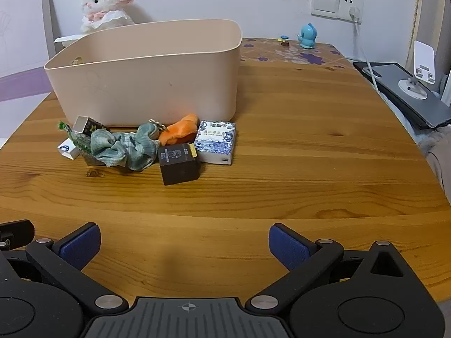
If the white plush lamb were moved to exactly where the orange toy is, would it look bigger in the photo?
yes

If the camera were level and pointing due north, would the white plush lamb be toward the east or west?
west

Nudge the orange toy a little leftward in the picture: are the white plush lamb and the orange toy then closer together or further apart?
closer together

